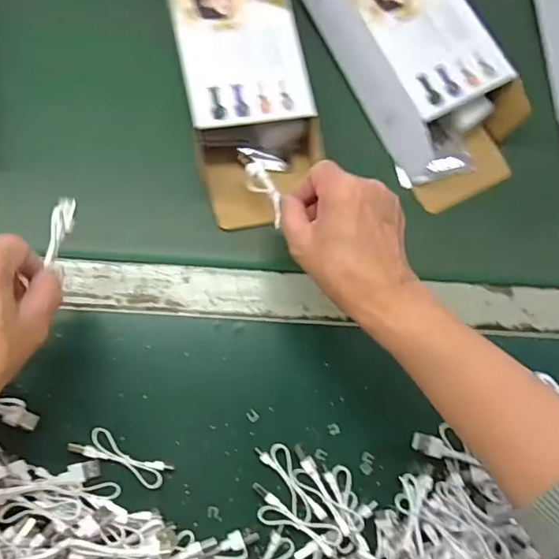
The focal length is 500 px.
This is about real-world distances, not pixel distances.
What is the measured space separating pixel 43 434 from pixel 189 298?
156mm

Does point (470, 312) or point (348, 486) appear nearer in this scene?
point (348, 486)

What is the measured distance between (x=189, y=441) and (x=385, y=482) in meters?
0.159

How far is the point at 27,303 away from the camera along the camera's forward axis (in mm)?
293

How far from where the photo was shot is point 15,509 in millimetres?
333

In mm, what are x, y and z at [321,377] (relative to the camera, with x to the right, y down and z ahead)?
(33, 82, 411)

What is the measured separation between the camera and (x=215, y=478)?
14.83 inches

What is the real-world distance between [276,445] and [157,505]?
102mm

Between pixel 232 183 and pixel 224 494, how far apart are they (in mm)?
260

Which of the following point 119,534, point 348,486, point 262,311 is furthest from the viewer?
point 262,311

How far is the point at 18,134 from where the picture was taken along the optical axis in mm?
464

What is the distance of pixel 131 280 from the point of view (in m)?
0.414

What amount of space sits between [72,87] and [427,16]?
327mm

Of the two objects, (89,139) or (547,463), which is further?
(89,139)

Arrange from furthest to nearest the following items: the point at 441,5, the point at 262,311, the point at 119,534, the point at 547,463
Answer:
the point at 441,5, the point at 262,311, the point at 119,534, the point at 547,463

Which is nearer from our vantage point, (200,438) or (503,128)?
(200,438)

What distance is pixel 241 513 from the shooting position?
37.1cm

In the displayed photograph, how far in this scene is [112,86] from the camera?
0.506 meters

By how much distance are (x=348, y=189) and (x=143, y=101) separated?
0.279 meters

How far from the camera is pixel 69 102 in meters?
0.490

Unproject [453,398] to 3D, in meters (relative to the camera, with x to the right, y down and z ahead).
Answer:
(0.103, 0.072, 0.302)

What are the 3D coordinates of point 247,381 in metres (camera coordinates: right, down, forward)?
(-0.026, 0.084, 0.402)

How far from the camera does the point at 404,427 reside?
0.412m
